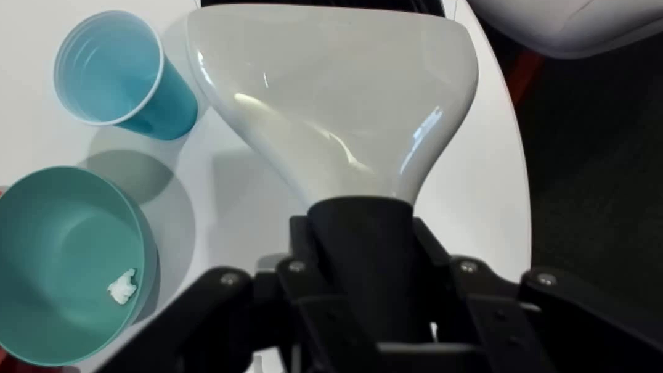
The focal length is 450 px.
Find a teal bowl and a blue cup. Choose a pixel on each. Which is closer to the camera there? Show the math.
Teal bowl: pixel (64, 237), depth: about 45.9 cm
Blue cup: pixel (122, 87), depth: about 40.0 cm
Compare the depths: 40.0 < 45.9
Closer: blue cup
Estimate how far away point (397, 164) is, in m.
0.155
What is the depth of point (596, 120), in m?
1.118
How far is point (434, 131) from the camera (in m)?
0.158
